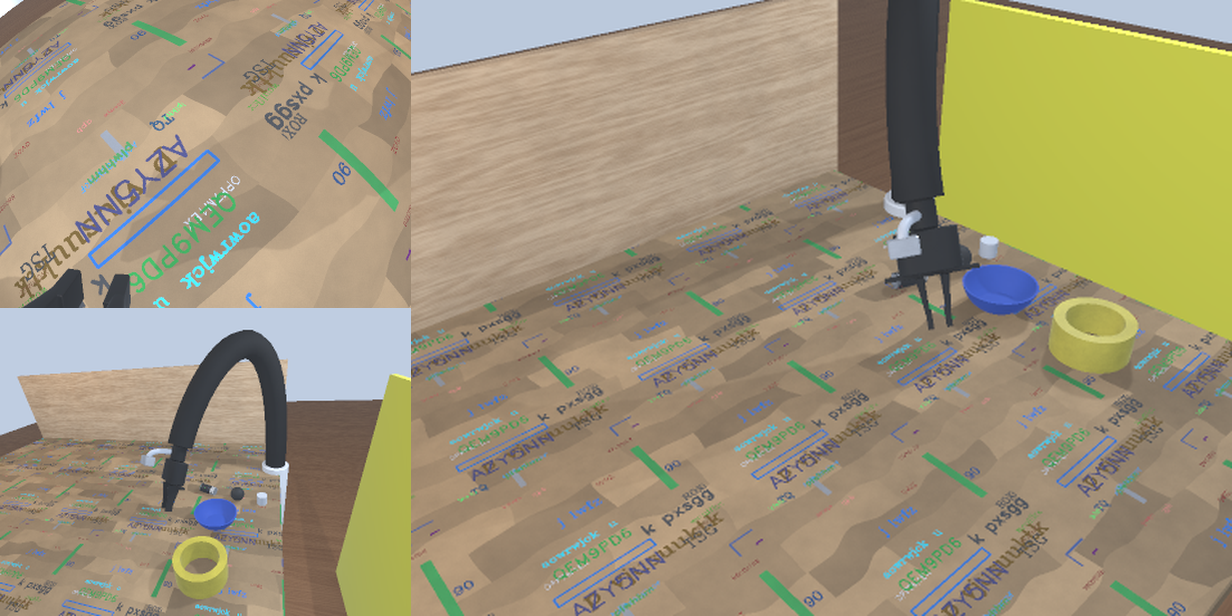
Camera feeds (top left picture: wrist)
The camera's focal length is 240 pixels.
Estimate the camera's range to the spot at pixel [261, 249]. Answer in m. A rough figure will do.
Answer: approx. 0.13 m
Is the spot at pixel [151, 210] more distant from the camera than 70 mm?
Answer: yes
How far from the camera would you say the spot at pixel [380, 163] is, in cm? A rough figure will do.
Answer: approx. 15 cm
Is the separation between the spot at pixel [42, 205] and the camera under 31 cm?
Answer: yes
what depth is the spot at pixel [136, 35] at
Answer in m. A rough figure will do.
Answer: approx. 0.23 m
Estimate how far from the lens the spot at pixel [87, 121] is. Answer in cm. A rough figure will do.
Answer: approx. 18 cm
